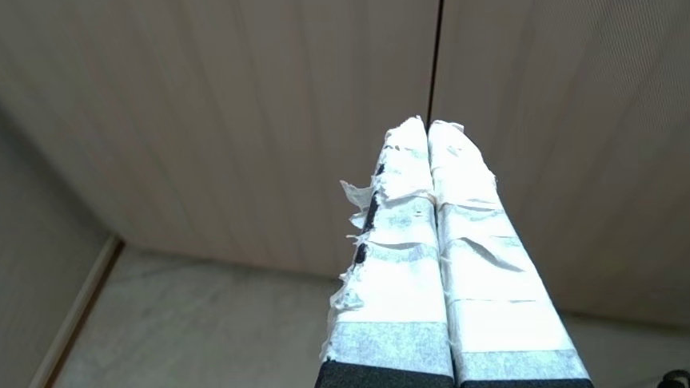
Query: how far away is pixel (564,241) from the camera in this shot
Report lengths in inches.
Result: Roughly 22.6 in.
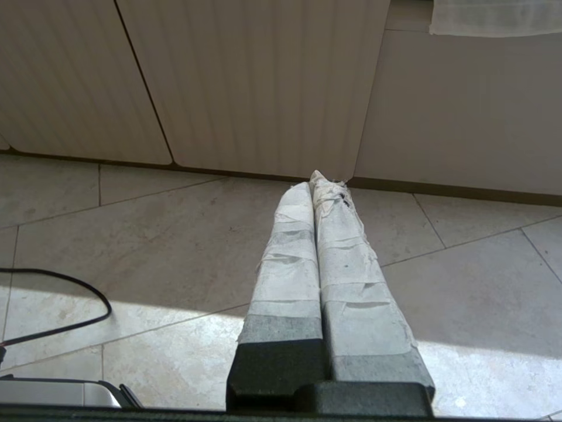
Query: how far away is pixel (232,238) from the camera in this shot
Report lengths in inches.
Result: Roughly 33.6 in.
